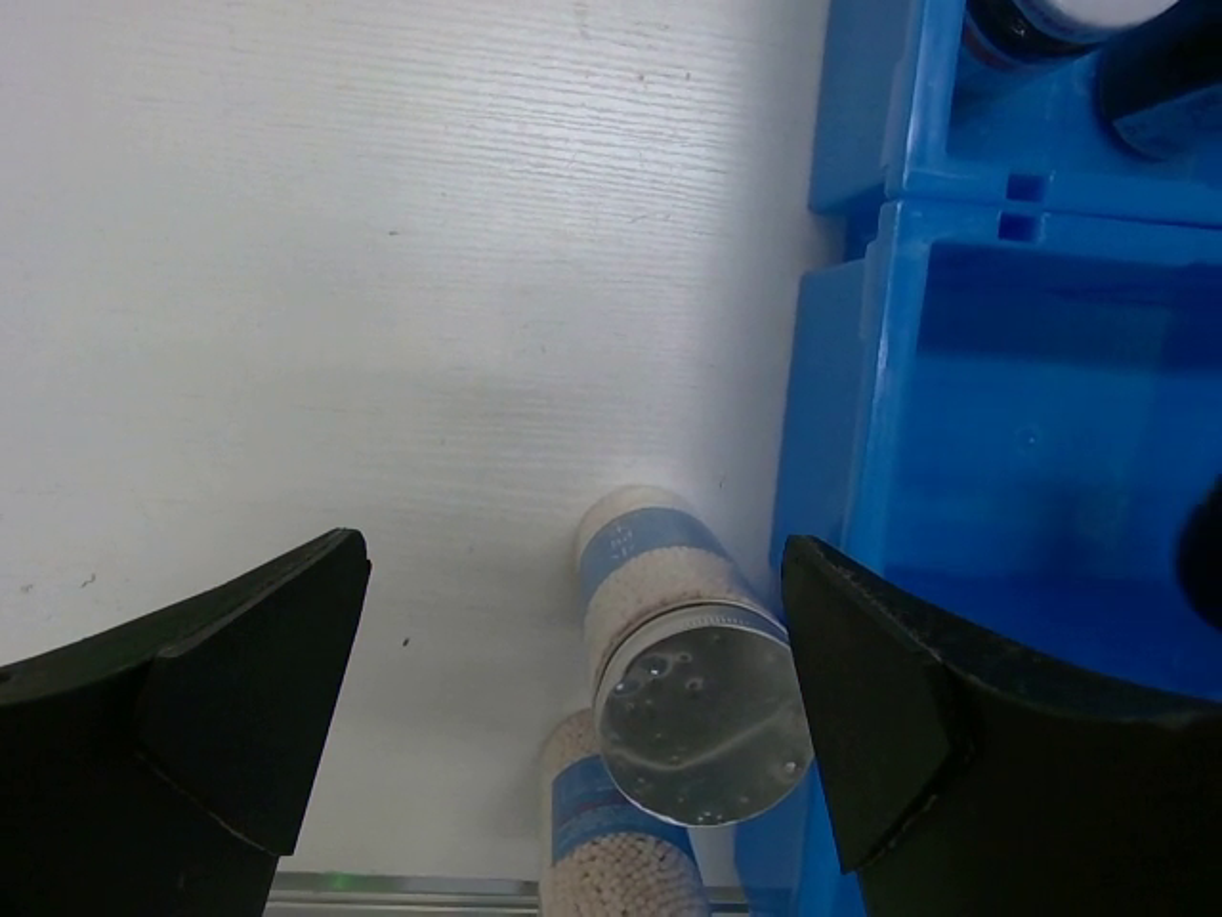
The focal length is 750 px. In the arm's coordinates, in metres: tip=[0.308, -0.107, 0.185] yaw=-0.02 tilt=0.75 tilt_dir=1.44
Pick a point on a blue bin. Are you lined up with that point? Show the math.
Blue bin: pixel (1033, 151)
Where the gripper would land if it went straight down: (545, 446)
Gap right in the picture ≈ 0.203 m
Gap up in the picture ≈ 0.123 m
Picture right, in the arm's axes = (cos(yaw), sin(yaw)) = (cos(-0.02), sin(-0.02)) = (1.000, -0.020)
Picture up, in the arm's axes = (-sin(yaw), cos(yaw)) = (0.020, 1.000)
Move = gap right × picture right + gap up × picture up = 0.203 × (1.000, -0.020) + 0.123 × (0.020, 1.000) = (0.205, 0.119) m
Goal = tip + move = (0.308, -0.107) + (0.205, 0.119) = (0.513, 0.012) m
Distance to move = √(0.205² + 0.119²) = 0.237 m
Lined up (within 0.02 m)? 0.237 ≥ 0.02, so no
